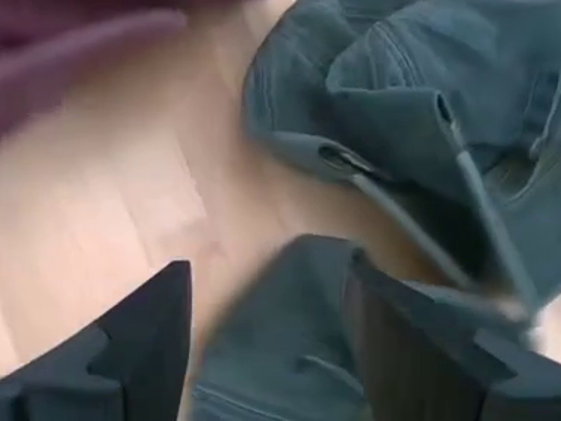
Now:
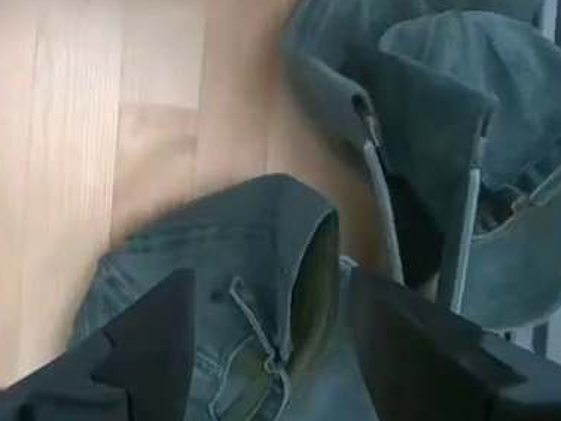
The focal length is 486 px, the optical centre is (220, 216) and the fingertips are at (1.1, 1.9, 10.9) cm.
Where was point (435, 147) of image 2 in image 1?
[416, 148]
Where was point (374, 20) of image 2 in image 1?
[316, 63]
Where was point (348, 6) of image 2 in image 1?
[288, 65]
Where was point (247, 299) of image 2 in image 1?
[330, 355]
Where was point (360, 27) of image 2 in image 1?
[307, 77]
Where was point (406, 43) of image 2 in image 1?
[352, 71]
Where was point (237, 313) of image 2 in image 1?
[324, 374]
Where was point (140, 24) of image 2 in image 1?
[129, 170]
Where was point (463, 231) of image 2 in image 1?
[486, 207]
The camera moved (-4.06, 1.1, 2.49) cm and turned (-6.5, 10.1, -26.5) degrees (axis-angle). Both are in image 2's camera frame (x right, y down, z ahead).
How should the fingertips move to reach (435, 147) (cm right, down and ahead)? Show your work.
In image 1: (416, 148)
Lens distortion: small
With the camera's turn undone = (416, 148) rotated by (6.5, -10.1, 26.5) degrees = (348, 170)
Parallax in x = 348 - 435 = -87 px
Pixels from centre = 348 - 220 = 128 px
Depth = (focal length * move right - pixels from centre * move ahead) / parallax = (486 * (-4.06) - 128 * 2.49) / (-87) = (-1973.16 - 318.72) / (-87) = -2291.88 / (-87) = 26.3 cm
Right of the camera = (x - centre x) * depth / focal length = (435 - 220) * 26.3 / 486 = 11.6 cm
Down from the camera = (y - centre y) * depth / focal length = (147 - 216) * 26.3 / 486 = -3.7 cm
From the fingertips = (right, down, depth) - fingertips = (11.6, -3.7, 26.3) - (1.1, 1.9, 10.9) = (10.5, -5.6, 15.4) cm
Is that point where the fingertips would close? no
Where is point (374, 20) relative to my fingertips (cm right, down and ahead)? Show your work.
In image 1: (316, 63)
Lens distortion: small
With the camera's turn undone = (316, 63) rotated by (6.5, -10.1, 26.5) degrees = (305, 49)
Parallax in x = 305 - 374 = -69 px
Pixels from centre = 305 - 220 = 85 px
Depth = (focal length * move right - pixels from centre * move ahead) / parallax = (486 * (-4.06) - 85 * 2.49) / (-69) = (-1973.16 - 211.65) / (-69) = -2184.81 / (-69) = 31.7 cm
Right of the camera ≈ 10.0 cm
Down from the camera ≈ -12.9 cm
From the fingertips = (right, down, depth) - fingertips = (10.0, -12.9, 31.7) - (1.1, 1.9, 10.9) = (8.9, -14.8, 20.8) cm
Is that point where the fingertips would close? no
